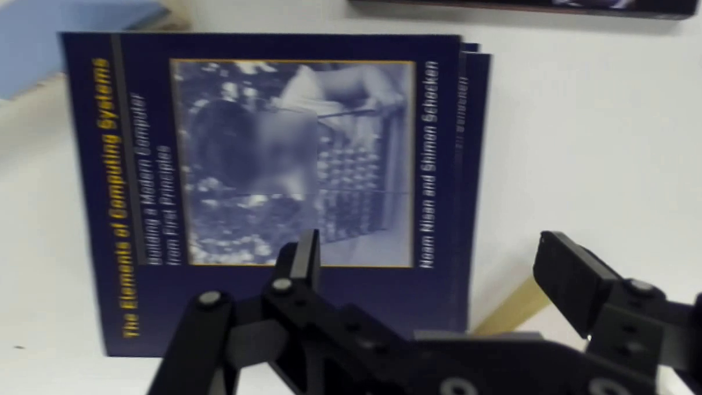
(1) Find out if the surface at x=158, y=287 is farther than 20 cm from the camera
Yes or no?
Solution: yes
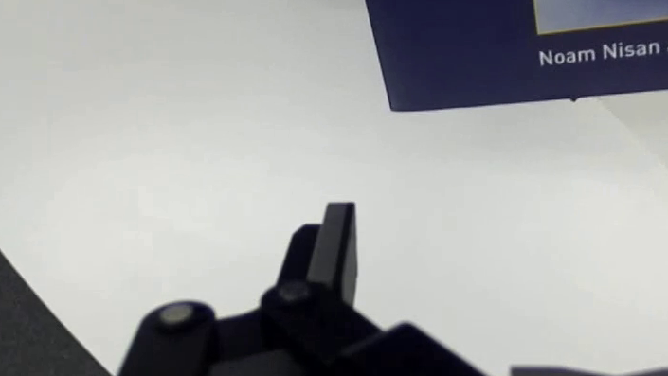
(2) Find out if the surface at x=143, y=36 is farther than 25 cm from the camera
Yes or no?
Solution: yes
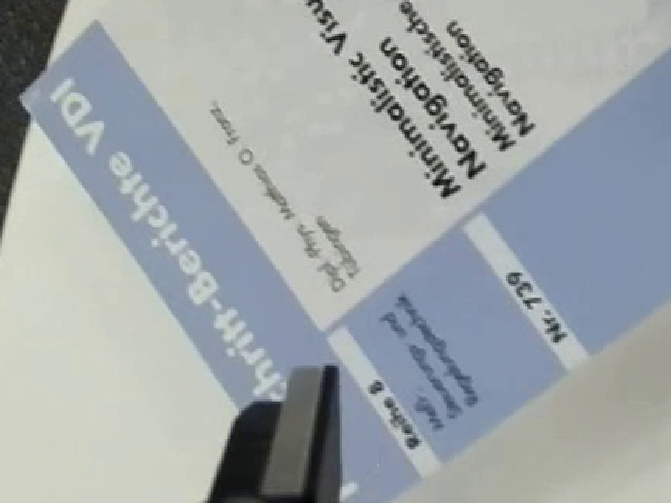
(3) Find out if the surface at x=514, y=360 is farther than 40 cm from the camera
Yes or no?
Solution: no
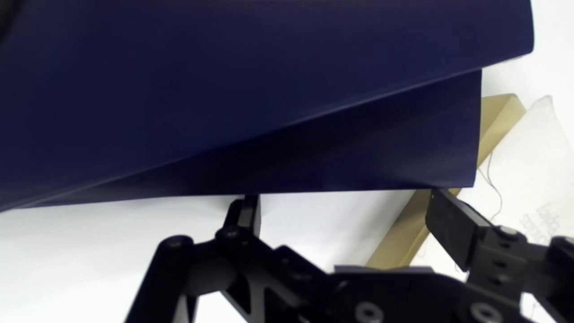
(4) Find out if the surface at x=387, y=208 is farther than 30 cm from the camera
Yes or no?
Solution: no
